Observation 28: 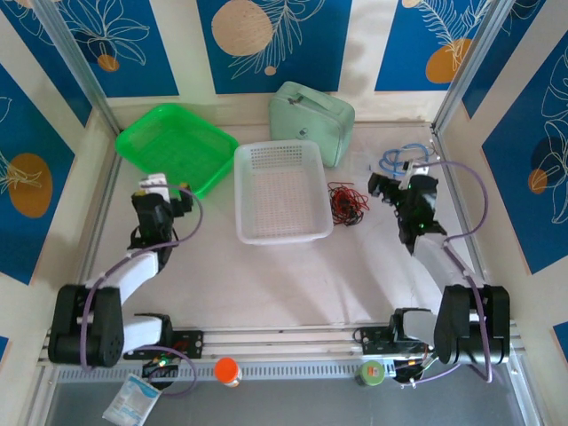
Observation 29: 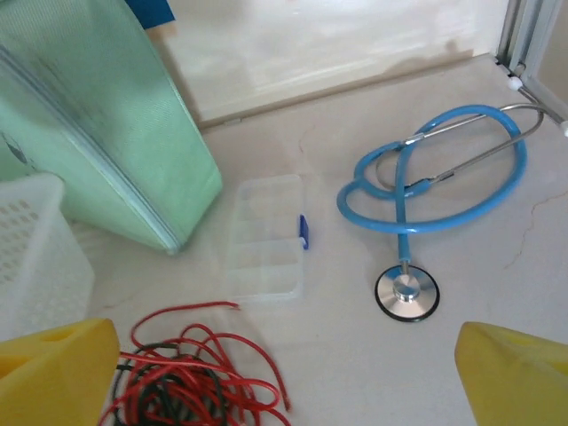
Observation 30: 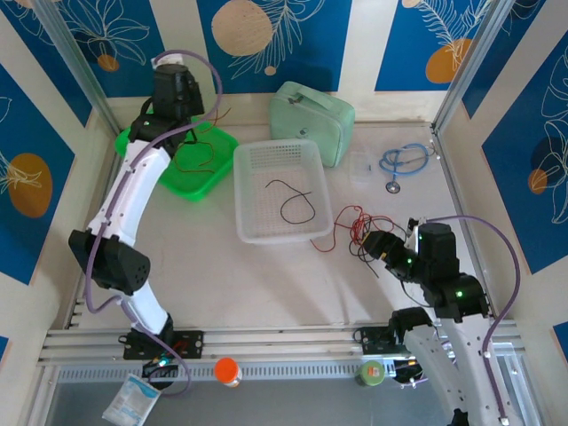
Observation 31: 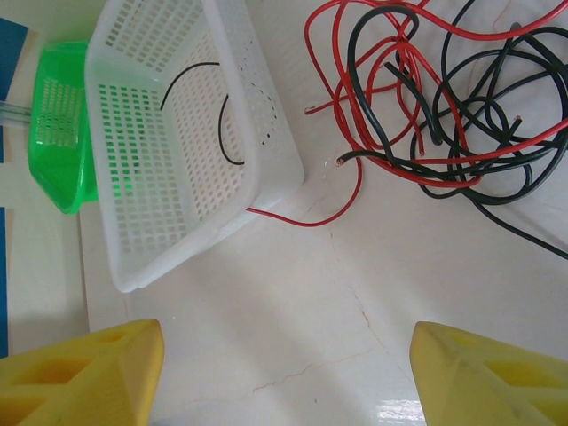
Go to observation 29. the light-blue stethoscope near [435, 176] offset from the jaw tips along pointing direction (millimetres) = 234
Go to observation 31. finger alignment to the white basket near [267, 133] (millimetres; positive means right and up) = [-16, 1]
